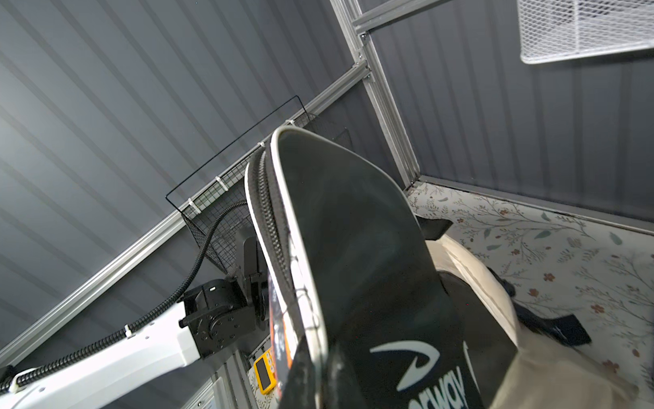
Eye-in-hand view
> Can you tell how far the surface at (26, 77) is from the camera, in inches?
The camera is 17.5 inches from the surface at (26, 77).
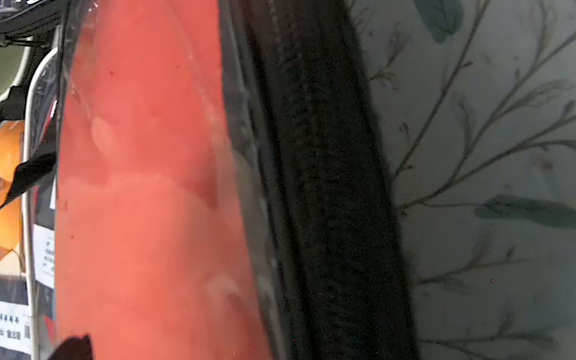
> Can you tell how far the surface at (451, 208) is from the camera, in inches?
The camera is 6.9 inches from the surface at (451, 208).
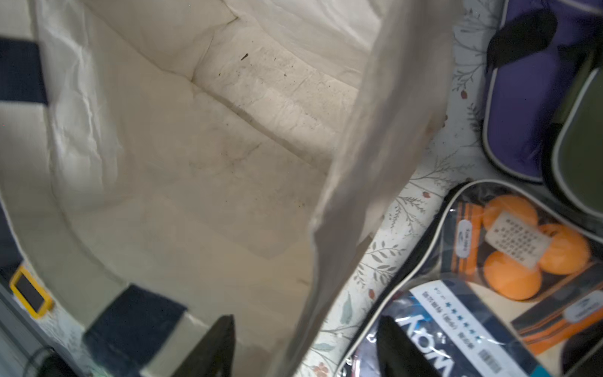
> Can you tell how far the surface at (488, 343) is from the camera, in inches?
The camera is 8.3 inches from the surface at (488, 343).
